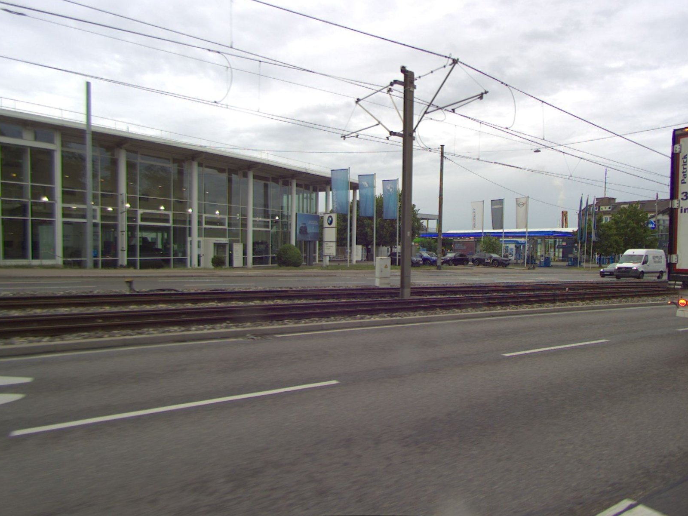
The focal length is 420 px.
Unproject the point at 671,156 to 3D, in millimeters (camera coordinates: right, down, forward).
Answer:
(6008, -1791, 7427)

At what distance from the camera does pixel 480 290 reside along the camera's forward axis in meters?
18.0

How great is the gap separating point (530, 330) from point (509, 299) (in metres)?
5.38

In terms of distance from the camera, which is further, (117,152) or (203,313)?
(117,152)

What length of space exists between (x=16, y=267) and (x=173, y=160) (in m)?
15.1

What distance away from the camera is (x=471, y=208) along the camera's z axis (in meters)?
54.6

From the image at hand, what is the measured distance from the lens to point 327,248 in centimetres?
3509

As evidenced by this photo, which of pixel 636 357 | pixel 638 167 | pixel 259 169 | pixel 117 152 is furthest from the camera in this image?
pixel 259 169

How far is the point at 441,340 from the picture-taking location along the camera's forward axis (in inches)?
305

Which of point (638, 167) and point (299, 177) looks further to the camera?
point (299, 177)

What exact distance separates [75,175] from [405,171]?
80.6m

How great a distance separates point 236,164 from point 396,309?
30.7 m

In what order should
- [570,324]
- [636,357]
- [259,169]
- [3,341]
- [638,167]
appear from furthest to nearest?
[259,169] → [570,324] → [638,167] → [3,341] → [636,357]

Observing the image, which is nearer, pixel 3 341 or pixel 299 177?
pixel 3 341

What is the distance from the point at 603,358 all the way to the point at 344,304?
675 cm

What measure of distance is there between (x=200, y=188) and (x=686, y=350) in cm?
3485

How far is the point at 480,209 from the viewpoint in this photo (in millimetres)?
54242

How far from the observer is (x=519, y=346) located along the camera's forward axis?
722cm

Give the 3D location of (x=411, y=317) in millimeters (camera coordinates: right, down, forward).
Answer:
(1618, 1376, 10071)

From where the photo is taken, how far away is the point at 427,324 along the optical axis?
961 centimetres

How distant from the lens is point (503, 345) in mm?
7318

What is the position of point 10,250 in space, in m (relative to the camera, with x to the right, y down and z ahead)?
(-19.51, -0.45, 26.11)

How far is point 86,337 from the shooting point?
7.12 m
